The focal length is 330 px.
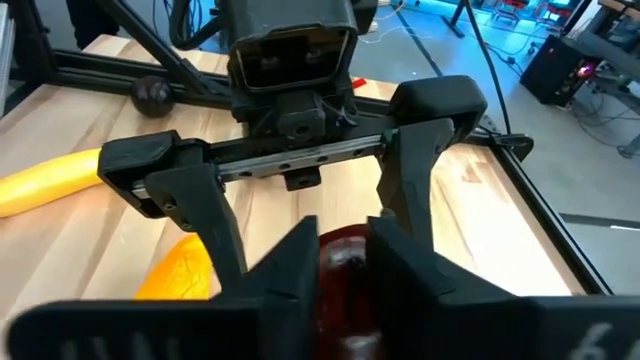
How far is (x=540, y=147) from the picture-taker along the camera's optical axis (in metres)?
2.158

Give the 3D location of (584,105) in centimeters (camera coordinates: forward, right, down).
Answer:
(275.0, 226.8, -60.2)

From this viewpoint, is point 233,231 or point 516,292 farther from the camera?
point 516,292

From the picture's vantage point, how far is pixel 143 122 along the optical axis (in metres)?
0.427

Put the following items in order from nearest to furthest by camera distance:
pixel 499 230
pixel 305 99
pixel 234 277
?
pixel 234 277 → pixel 305 99 → pixel 499 230

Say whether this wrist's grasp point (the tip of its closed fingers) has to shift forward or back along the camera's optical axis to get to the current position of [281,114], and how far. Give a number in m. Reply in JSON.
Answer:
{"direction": "forward", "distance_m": 0.044}

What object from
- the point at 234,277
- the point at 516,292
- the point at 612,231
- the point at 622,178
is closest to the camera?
the point at 234,277

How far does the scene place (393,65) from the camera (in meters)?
2.573

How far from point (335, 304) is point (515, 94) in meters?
3.159

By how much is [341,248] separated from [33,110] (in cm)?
48.3

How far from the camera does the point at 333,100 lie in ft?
0.547

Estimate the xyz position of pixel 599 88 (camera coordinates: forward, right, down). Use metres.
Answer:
(2.766, 2.410, -0.751)

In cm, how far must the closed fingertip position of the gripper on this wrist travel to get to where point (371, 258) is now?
1.5

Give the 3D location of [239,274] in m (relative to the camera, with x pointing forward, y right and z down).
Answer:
(0.133, -0.032, 0.040)

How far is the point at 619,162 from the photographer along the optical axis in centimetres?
222.1

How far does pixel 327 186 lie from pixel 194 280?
20.4 cm

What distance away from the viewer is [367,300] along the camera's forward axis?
0.303ft

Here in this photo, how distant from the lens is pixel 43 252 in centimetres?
28.4

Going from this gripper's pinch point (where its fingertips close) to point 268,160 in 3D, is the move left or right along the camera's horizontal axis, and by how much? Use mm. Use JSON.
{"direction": "left", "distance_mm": 36}

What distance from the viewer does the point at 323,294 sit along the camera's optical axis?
3.59 inches

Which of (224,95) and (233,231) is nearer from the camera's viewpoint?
(233,231)

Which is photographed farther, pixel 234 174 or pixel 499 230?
pixel 499 230

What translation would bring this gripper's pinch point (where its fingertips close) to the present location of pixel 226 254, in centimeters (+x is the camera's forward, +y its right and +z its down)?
(2.6, -4.9, 1.4)

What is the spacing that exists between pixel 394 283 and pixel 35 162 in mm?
422

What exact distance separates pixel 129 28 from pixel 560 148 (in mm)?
2613

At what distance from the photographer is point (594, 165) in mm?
2136

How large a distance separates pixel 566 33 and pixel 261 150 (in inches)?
138.17
